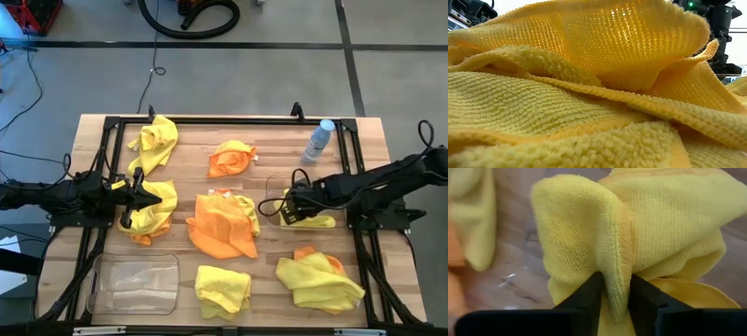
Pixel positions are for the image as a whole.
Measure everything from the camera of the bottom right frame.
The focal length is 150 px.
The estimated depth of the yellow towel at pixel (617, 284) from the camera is 0.081m.
